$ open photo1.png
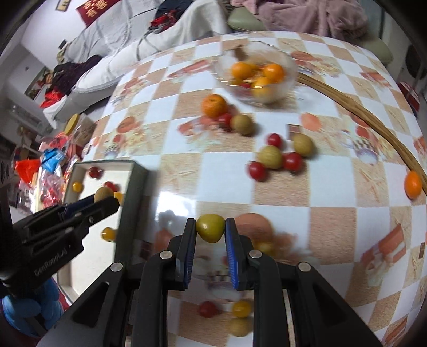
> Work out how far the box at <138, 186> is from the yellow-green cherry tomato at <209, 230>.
145 mm.
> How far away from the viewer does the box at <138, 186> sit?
214 mm.
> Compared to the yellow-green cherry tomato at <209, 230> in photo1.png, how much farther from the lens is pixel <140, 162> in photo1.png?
131 mm.
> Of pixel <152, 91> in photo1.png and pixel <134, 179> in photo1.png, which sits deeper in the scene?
Pixel <152, 91> in photo1.png.
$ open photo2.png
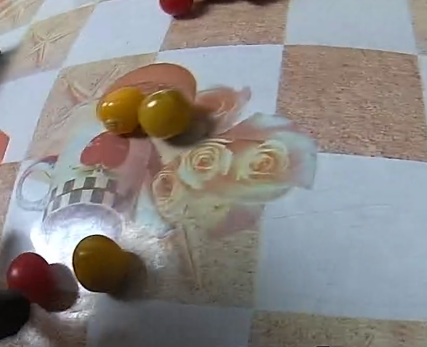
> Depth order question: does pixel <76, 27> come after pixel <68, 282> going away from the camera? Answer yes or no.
Yes.
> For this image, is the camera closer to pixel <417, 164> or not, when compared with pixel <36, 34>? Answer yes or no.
Yes.
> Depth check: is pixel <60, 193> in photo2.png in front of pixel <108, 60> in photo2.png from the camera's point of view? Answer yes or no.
Yes.
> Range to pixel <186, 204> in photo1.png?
196 mm.
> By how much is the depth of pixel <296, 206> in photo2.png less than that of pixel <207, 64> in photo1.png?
139 mm.
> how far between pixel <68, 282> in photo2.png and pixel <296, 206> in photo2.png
100 mm.
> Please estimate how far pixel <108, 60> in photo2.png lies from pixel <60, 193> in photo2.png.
82 mm.
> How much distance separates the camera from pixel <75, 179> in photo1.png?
271 mm.
